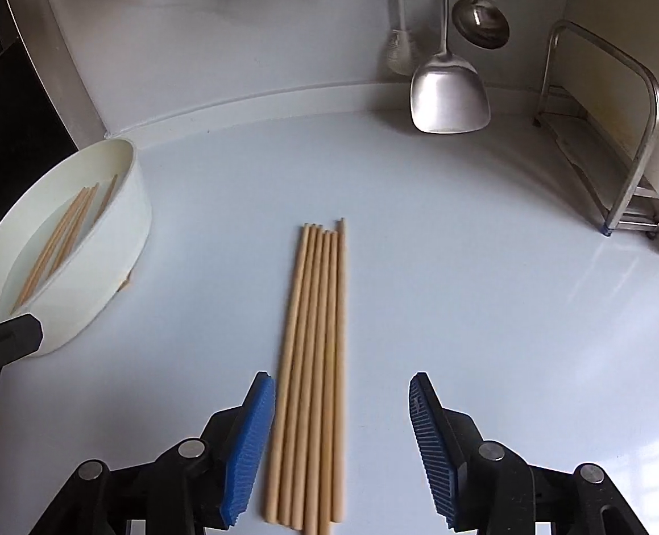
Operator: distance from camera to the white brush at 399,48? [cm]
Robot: It's 36.7cm away.
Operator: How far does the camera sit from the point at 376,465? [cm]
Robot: Around 18.2cm.
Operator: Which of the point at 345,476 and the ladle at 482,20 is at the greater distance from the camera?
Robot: The ladle at 482,20 is the more distant one.
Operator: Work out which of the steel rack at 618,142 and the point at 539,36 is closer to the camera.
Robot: Should be the steel rack at 618,142.
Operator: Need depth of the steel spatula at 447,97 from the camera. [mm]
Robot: The camera is 345mm from the steel spatula at 447,97.
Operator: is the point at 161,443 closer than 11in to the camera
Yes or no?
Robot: Yes.
